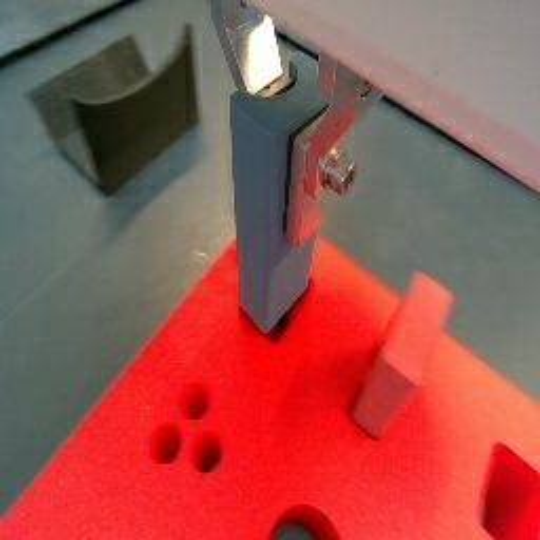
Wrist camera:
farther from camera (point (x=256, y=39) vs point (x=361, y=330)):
point (x=361, y=330)
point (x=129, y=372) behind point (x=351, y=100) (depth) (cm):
8
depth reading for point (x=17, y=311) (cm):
24
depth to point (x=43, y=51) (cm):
41
